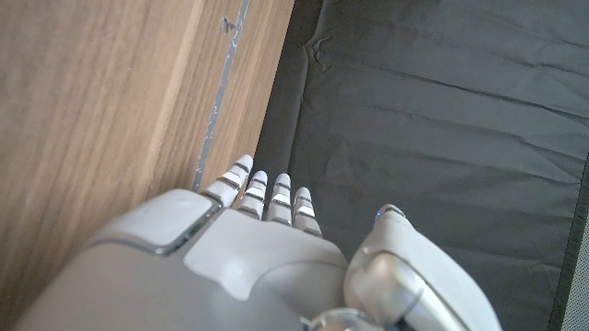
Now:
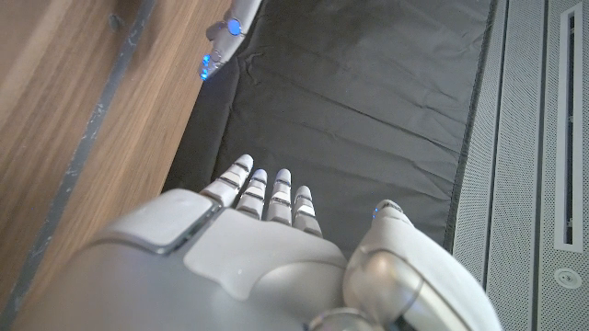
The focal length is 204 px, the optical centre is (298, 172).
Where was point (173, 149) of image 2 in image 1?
[254, 144]
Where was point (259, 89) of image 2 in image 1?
[329, 75]
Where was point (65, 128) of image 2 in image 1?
[196, 130]
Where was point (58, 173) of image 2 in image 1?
[192, 171]
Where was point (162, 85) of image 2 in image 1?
[250, 84]
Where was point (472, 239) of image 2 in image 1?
out of view
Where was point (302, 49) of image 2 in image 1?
[372, 23]
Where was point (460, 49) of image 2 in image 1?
out of view
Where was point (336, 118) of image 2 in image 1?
[416, 95]
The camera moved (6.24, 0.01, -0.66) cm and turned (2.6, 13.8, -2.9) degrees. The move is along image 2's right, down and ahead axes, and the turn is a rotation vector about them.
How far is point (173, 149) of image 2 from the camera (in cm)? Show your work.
Same point in image 1: (254, 144)
Lens distortion: small
Corrected for the turn = (254, 144) rotated by (-2.6, -13.8, 2.9) degrees = (201, 148)
Parallax in x = 201 − 173 = 28 px
Pixels from centre = 201 − 298 = -97 px
Depth = (focal length × move right − pixels from centre × move ahead) ÷ parallax = (204 × 6.24 − (-97) × (-0.66)) ÷ 28 = (1272.96 − 64.02) ÷ 28 = 1208.94 ÷ 28 = 43.2 cm
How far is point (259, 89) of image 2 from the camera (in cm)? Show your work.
Same point in image 1: (329, 75)
Lens distortion: small, but non-square pixels can throw off triangulation
Estimated depth ≈ 52.9 cm
